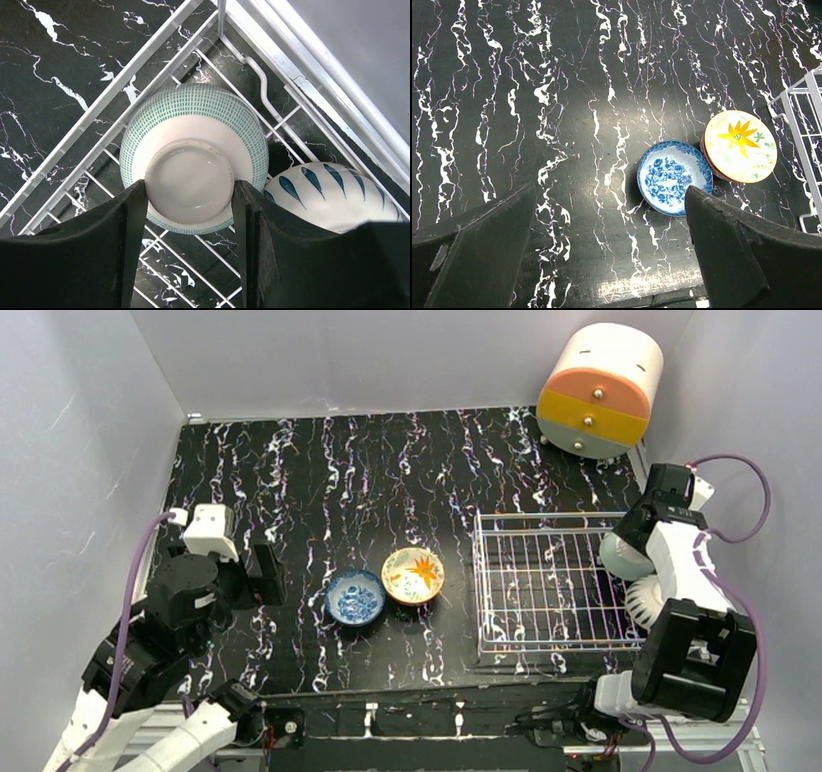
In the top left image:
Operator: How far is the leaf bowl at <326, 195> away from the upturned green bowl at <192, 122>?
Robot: Looks like 0.105 m.
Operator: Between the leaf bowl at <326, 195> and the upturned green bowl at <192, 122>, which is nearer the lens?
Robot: The upturned green bowl, I think.
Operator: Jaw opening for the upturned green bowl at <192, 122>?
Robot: Approximately 0.079 m.
